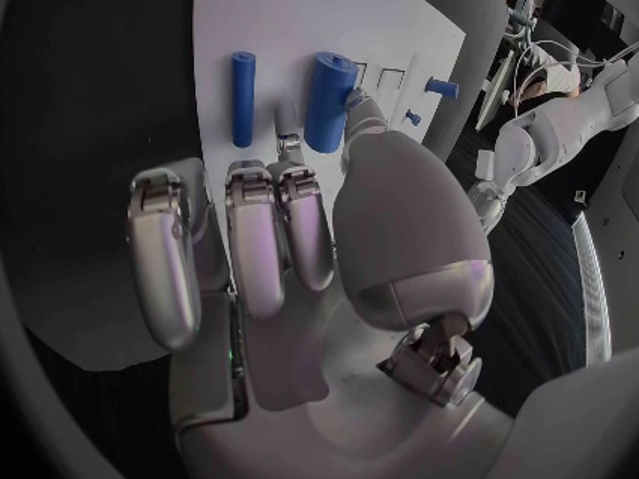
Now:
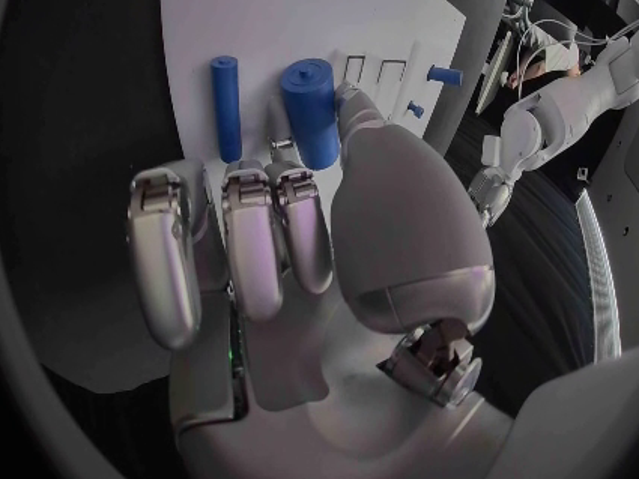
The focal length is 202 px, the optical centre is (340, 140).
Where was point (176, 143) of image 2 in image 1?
[195, 125]
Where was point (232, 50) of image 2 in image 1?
[251, 46]
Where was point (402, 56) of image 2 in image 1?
[401, 66]
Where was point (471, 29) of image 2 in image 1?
[470, 45]
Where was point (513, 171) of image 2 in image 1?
[506, 186]
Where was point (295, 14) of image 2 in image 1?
[308, 21]
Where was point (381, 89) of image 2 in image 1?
[380, 95]
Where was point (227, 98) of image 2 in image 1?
[245, 89]
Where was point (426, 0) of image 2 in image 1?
[426, 16]
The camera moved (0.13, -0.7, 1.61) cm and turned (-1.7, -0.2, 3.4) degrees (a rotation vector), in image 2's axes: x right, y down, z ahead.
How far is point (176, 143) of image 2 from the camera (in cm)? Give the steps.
Match in image 1: (195, 125)
Lens distortion: too large to triangulate
Estimated depth ≈ 9.8 cm
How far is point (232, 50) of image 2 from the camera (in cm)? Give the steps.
Match in image 1: (251, 46)
Lens distortion: too large to triangulate
Estimated depth ≈ 9.7 cm
